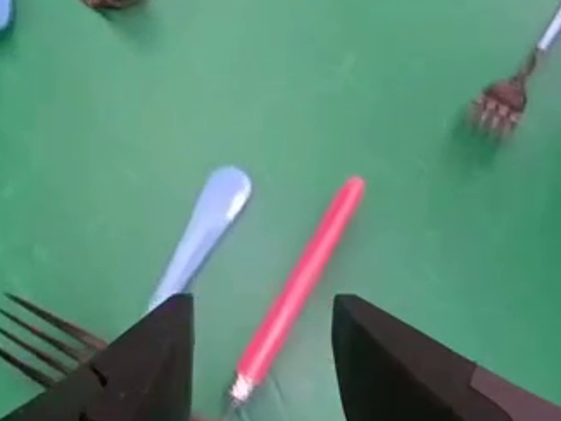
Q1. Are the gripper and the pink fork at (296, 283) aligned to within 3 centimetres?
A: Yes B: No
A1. B

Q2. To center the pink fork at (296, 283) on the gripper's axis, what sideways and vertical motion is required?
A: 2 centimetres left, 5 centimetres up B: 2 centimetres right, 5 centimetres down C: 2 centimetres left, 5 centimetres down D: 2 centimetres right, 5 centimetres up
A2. B

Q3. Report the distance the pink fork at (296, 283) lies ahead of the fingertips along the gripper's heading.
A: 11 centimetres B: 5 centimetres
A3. A

